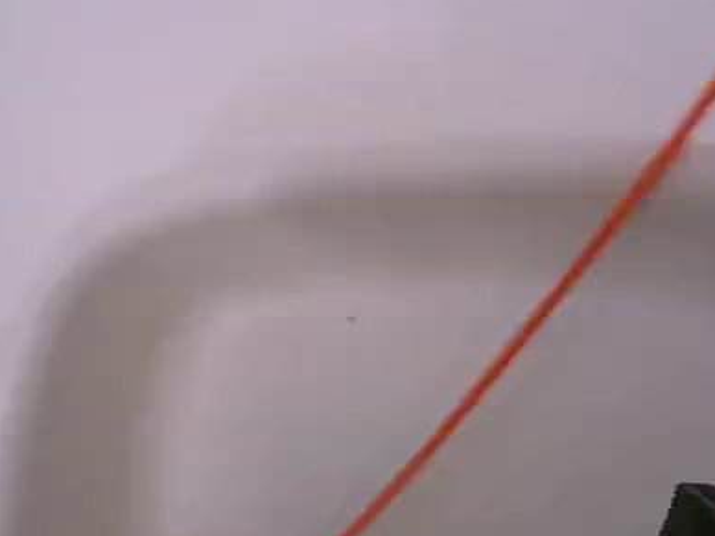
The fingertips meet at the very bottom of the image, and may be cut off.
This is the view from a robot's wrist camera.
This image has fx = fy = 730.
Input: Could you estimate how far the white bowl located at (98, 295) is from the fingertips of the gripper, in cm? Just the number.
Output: 9.9
